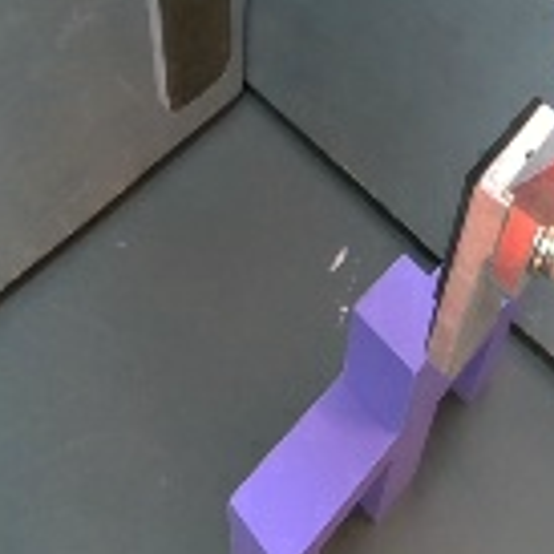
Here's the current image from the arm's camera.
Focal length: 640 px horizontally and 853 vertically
distance from camera to the surface at (34, 155)?
a) 36.1 centimeters b) 151.9 centimeters c) 74.1 centimeters
Answer: a)
How far away from the viewer does the surface at (374, 151) sit?
a) 75.9 centimeters b) 39.5 centimeters c) 20.6 centimeters
Answer: b)
Depth reading at the surface at (495, 394)?
a) 3.6 centimeters b) 7.6 centimeters c) 16.0 centimeters d) 33.7 centimeters
Answer: d)
If I'm looking through this camera, how far away is the surface at (196, 127)?
a) 86.3 centimeters b) 42.5 centimeters
Answer: b)
